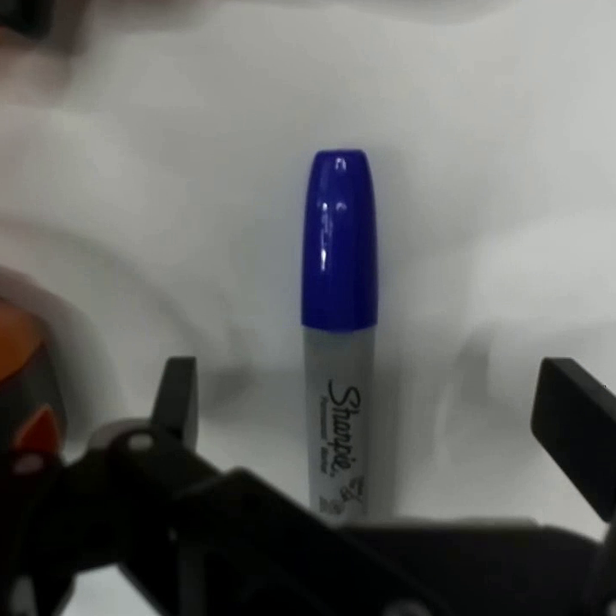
Q: Tell me the width of the blue cap at (341, 232) in the real world. In inches, please. Digits only.
A: 0.7
Q: The blue cap at (341, 232) length, in inches? Digits only.
A: 1.9
Q: What distance separates the blue cap at (341, 232) from the camera, in inches? Digits only.
A: 6.4
